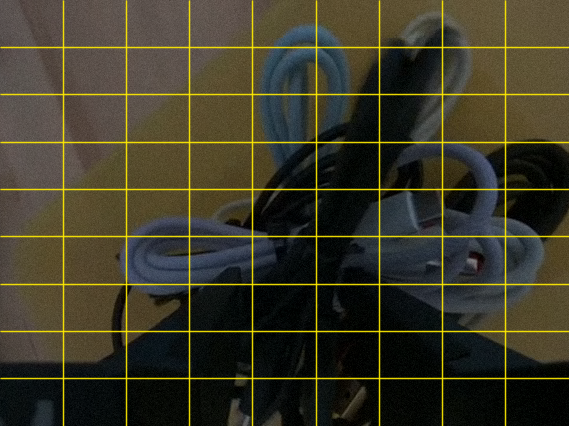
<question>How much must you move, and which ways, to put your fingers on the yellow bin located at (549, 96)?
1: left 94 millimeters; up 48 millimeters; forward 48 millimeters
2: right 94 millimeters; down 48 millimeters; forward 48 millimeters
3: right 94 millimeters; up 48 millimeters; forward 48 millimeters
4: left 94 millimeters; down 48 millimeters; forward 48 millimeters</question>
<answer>3</answer>
